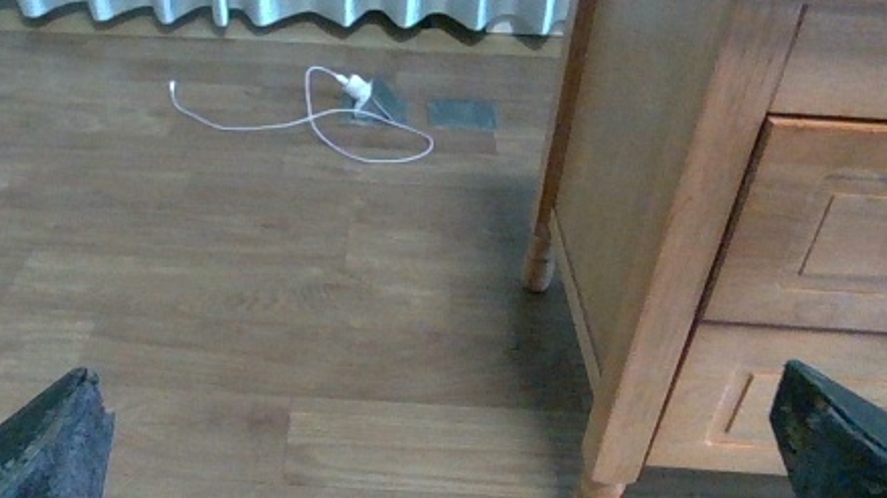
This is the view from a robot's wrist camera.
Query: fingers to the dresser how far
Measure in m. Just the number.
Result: 0.438
